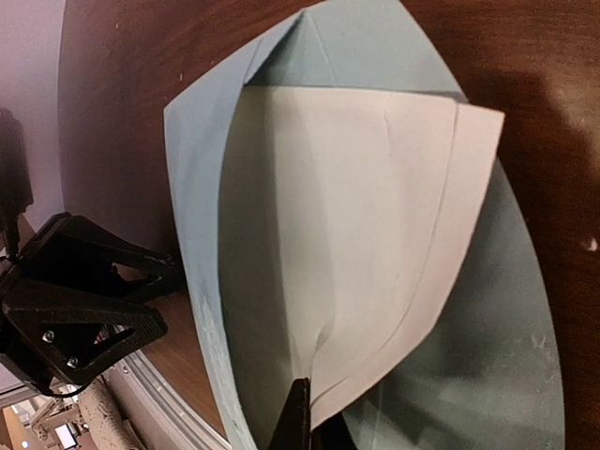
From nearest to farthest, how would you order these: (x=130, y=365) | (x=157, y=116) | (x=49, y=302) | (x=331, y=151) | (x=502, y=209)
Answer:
(x=502, y=209) → (x=331, y=151) → (x=49, y=302) → (x=157, y=116) → (x=130, y=365)

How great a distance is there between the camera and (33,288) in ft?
0.351

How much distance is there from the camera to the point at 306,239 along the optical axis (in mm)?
93

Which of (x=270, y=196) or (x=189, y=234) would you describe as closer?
(x=270, y=196)

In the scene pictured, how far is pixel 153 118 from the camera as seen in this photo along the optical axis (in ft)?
0.493

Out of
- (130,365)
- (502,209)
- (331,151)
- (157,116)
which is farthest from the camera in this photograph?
(130,365)

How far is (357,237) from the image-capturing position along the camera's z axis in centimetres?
8.0

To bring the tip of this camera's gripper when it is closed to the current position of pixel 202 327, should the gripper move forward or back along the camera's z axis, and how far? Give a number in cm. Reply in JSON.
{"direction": "forward", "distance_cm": 5.5}

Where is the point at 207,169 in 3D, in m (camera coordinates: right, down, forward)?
(-0.036, -0.020, 0.115)

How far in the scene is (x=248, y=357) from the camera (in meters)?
0.124

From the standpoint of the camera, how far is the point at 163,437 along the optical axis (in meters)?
0.324

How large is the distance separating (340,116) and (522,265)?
5.5 cm

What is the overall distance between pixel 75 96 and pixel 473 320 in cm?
41.4

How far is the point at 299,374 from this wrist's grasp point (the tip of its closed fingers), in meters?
0.014

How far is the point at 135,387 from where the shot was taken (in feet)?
1.084

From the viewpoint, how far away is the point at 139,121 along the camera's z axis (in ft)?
0.536

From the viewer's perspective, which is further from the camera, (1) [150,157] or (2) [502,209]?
(1) [150,157]

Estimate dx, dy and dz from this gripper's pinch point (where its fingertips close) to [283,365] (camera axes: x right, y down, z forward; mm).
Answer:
(-10, -1, 20)

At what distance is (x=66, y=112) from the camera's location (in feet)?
1.106

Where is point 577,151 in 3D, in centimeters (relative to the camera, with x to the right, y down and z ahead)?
(5.5, -1.4, 4.6)

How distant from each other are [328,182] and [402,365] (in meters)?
0.054

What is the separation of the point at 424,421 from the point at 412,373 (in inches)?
0.73

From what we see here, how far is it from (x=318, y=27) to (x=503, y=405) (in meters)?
0.109

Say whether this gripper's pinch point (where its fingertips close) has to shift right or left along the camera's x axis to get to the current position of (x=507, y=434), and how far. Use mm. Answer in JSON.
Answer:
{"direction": "right", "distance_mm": 52}

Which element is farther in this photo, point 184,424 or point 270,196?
point 184,424

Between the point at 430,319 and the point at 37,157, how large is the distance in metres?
0.619

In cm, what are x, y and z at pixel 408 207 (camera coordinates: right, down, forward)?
(2.3, -0.3, 6.7)
